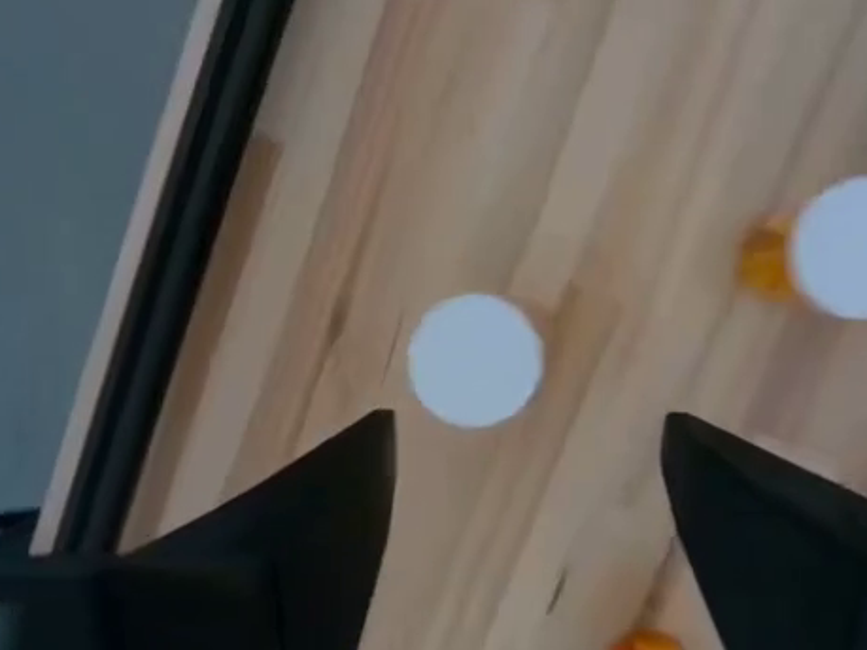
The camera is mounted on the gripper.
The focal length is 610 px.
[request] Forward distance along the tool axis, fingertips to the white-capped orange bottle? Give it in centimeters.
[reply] 9.2 cm
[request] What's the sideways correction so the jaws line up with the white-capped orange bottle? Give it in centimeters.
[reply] left by 1.5 cm
